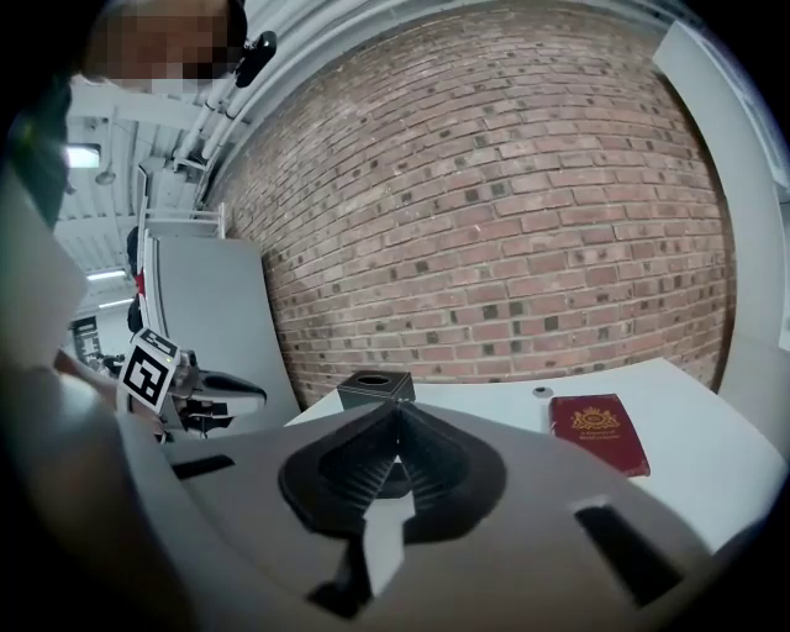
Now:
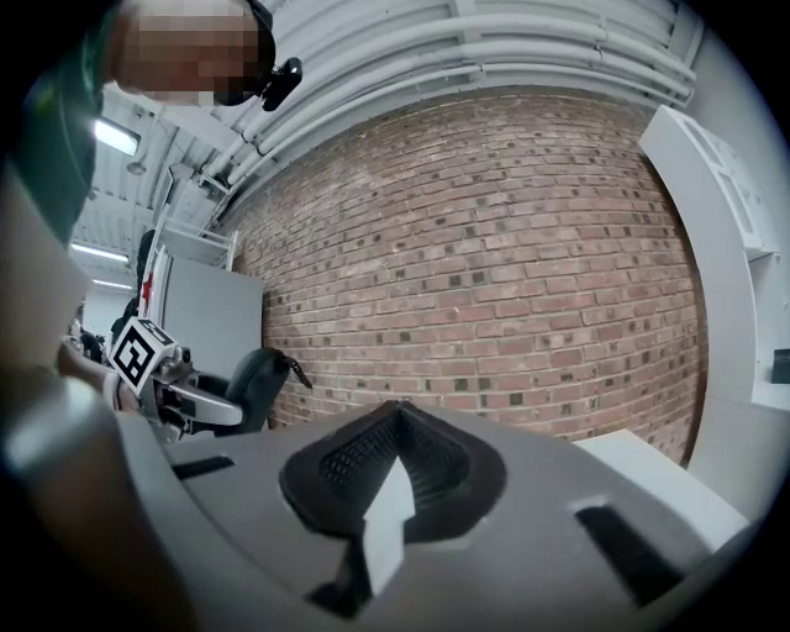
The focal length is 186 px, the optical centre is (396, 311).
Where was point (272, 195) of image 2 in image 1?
[251, 156]
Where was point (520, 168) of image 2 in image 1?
[526, 76]
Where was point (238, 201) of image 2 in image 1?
[219, 175]
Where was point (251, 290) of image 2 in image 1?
[247, 253]
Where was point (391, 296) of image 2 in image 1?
[401, 224]
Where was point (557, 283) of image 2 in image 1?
[584, 193]
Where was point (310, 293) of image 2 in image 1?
[310, 241]
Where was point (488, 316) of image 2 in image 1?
[513, 232]
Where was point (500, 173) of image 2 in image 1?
[504, 81]
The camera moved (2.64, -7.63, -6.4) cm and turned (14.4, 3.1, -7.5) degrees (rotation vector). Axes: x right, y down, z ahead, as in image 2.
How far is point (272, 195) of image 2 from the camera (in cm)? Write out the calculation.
In image 1: (251, 156)
Lens distortion: too large to triangulate
Depth by eye ≈ 116.9 cm
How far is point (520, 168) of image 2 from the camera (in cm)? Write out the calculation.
In image 1: (526, 76)
Lens distortion: too large to triangulate
Depth by eye ≈ 55.9 cm
